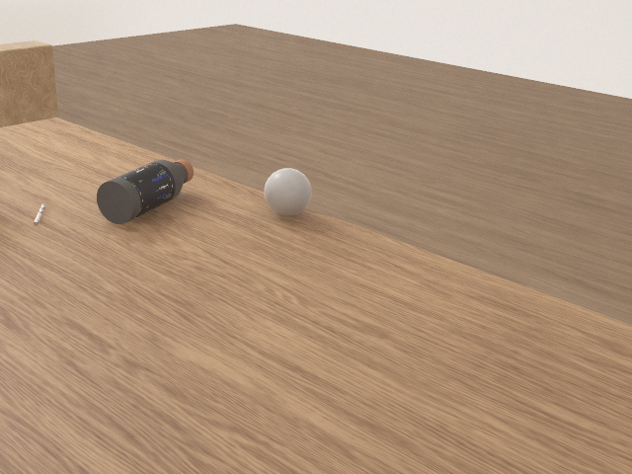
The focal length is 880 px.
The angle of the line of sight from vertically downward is 68 deg.
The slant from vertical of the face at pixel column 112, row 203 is 0 deg.
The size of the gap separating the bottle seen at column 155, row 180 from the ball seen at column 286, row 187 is 108 mm.
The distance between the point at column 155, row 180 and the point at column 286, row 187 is 159 mm.
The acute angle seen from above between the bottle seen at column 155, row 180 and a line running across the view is 64 deg.
